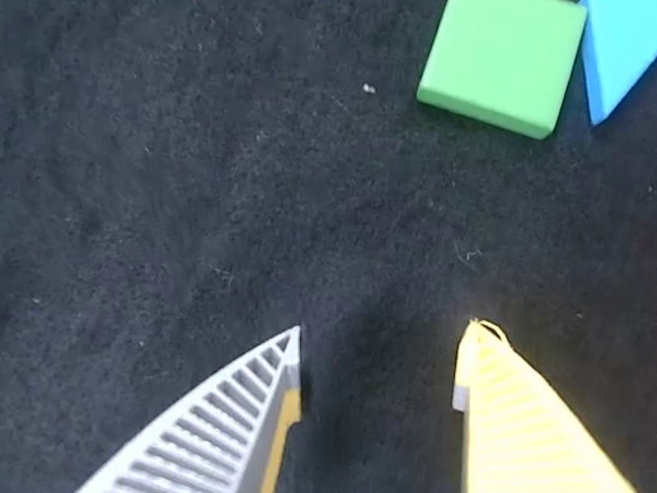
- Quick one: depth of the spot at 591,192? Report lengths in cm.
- I'd say 14.5cm.
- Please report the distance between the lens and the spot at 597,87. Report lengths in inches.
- The spot at 597,87 sits about 5.6in away.
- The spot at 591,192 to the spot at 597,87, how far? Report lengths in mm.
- Around 26mm, point to point.
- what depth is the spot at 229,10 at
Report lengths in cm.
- I'd estimate 15.6cm.
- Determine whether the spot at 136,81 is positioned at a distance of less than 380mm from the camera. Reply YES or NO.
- YES
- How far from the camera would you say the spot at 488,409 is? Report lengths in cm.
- It's roughly 10.4cm from the lens.
